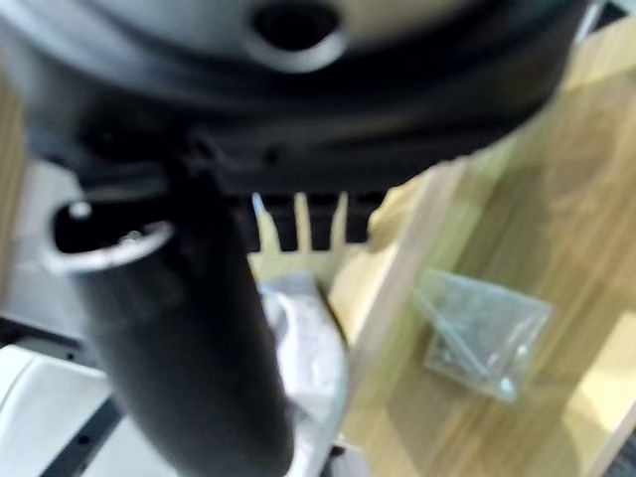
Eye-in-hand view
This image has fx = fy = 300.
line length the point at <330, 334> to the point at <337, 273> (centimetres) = 4.7
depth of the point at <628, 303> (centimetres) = 18.6
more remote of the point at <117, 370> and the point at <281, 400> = point at <281, 400>
